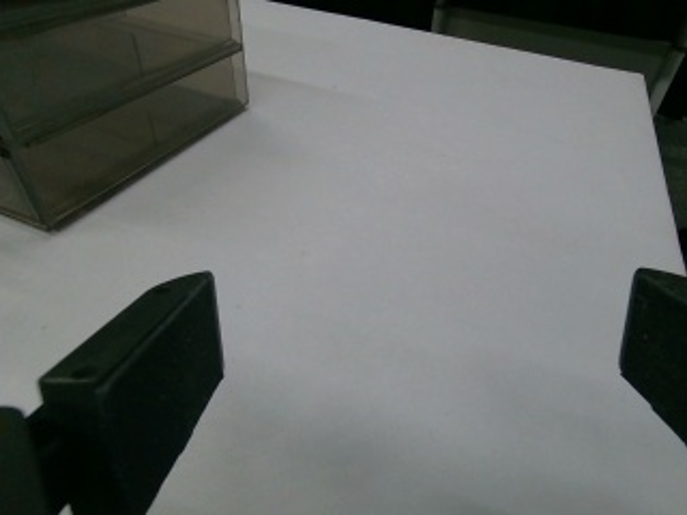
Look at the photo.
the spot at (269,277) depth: 17.4 centimeters
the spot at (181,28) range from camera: 21.1 centimeters
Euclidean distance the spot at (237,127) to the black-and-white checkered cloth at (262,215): not in the image
